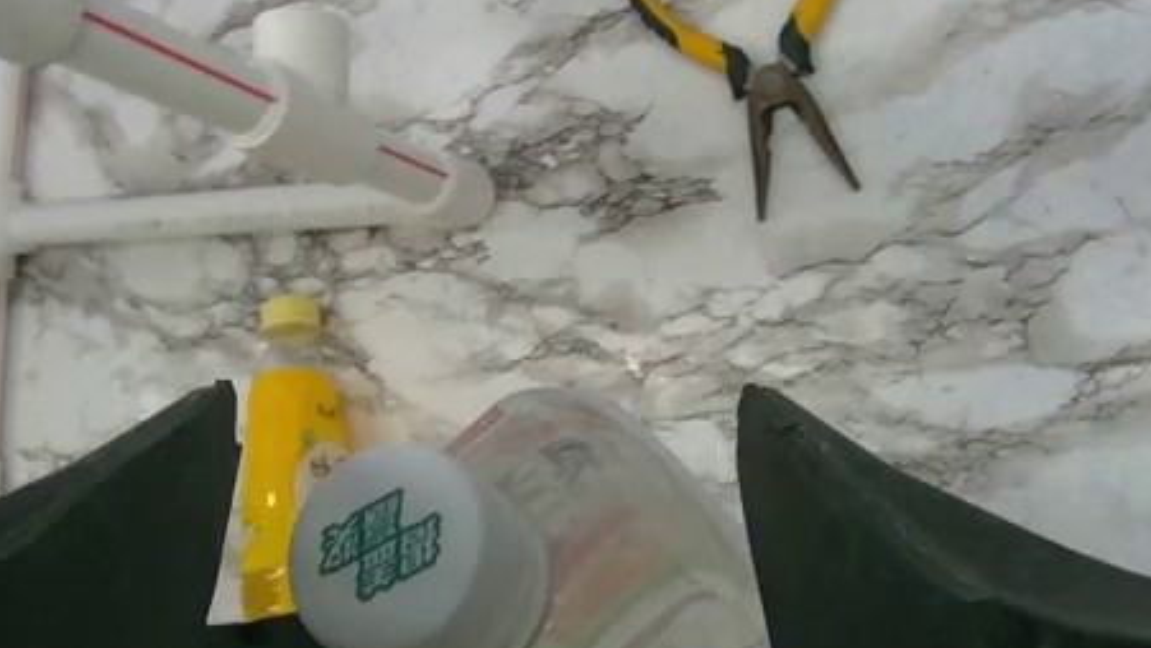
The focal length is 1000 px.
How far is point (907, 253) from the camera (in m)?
0.42
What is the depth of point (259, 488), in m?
0.47
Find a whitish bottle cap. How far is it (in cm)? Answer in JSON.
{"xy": [419, 570], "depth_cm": 13.0}
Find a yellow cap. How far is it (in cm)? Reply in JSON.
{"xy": [289, 315], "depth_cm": 52.7}
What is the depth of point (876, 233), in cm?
42.5
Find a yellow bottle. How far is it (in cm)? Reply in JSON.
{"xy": [294, 406], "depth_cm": 49.4}
